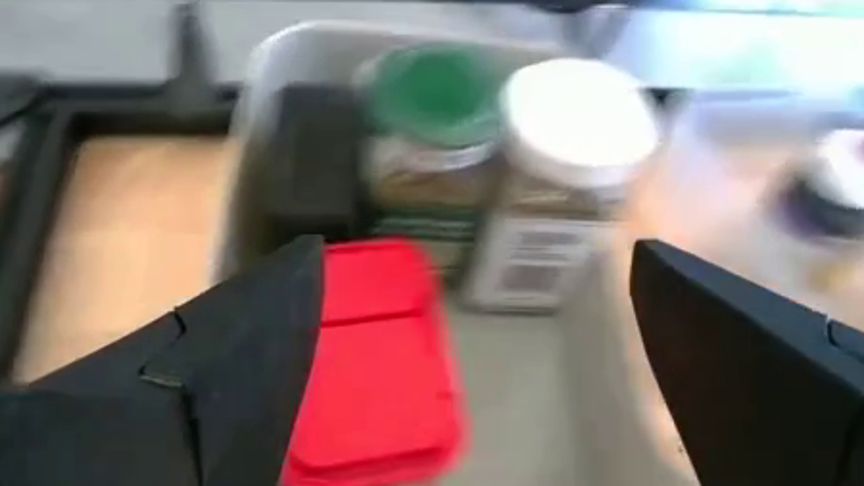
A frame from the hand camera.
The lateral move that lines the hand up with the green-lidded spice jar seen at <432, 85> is 0.6 centimetres to the left.
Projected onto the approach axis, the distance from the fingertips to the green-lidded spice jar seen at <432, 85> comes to 9.9 centimetres.
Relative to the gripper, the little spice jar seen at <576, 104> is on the right.
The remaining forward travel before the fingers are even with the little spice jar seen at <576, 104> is 9.5 centimetres.
